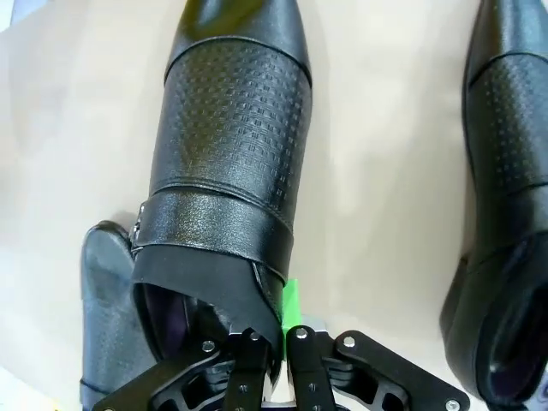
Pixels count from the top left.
What is the depth value of the point at (524, 275)?

104 millimetres

So how far away from us is the point at (154, 181) in this picture?

121 millimetres

the depth at the point at (246, 344)?

100 millimetres

From the viewpoint of this shot, is the point at (64, 280) under 580 millimetres away?

yes

Find the depth of the point at (271, 205).

116 millimetres

Which is the more faraway one, the point at (281, 222) or the point at (442, 50)?

the point at (442, 50)

